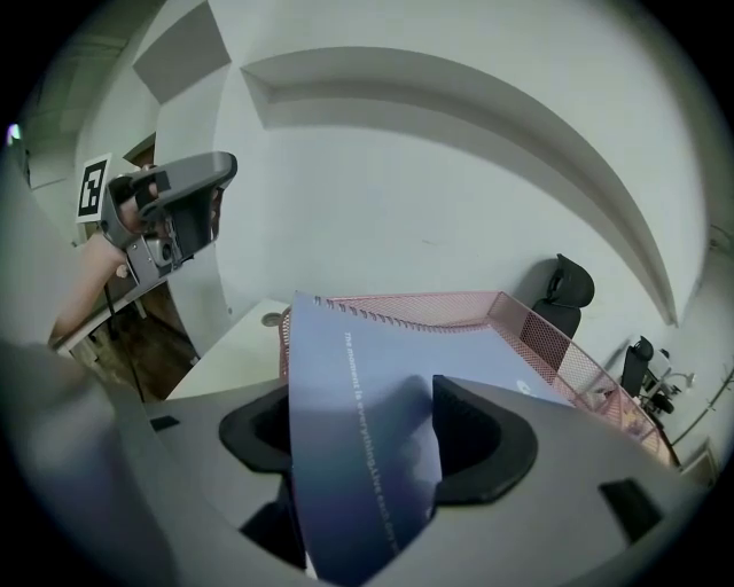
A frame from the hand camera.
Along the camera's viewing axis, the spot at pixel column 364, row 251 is 21.4 inches out.
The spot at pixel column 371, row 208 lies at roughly 18.8 inches from the camera.
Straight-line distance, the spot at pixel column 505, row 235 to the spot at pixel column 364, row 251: 18.3 inches.
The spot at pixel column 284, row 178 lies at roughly 17.8 inches from the camera.
